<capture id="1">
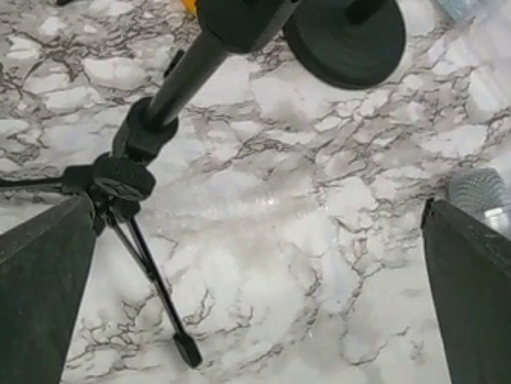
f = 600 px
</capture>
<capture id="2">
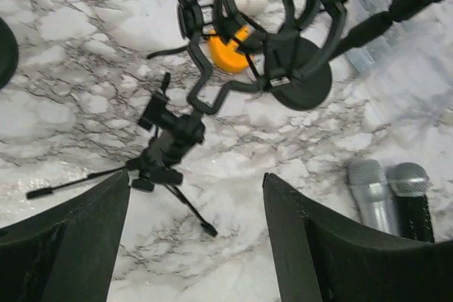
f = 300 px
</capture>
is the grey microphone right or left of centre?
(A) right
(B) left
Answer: A
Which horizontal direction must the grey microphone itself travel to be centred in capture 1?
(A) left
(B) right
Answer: A
